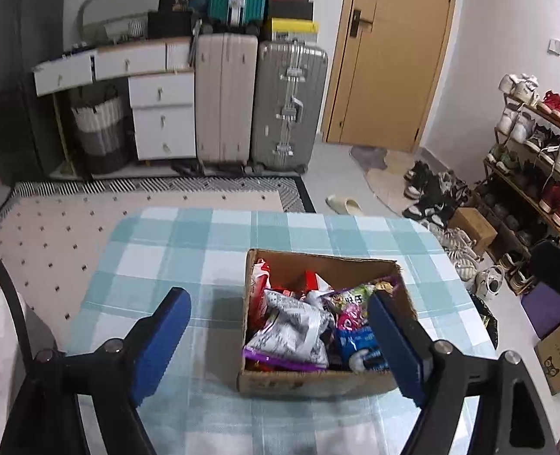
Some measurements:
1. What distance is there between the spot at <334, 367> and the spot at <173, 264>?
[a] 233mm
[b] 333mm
[b] 333mm
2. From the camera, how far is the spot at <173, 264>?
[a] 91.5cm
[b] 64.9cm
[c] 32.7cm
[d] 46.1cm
[d] 46.1cm
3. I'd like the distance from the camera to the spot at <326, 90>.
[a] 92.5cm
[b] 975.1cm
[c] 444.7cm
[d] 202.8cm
[d] 202.8cm
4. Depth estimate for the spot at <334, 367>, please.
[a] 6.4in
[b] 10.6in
[b] 10.6in
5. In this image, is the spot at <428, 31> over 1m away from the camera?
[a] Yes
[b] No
[a] Yes
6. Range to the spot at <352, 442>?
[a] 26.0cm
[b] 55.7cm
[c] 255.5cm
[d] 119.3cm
[a] 26.0cm
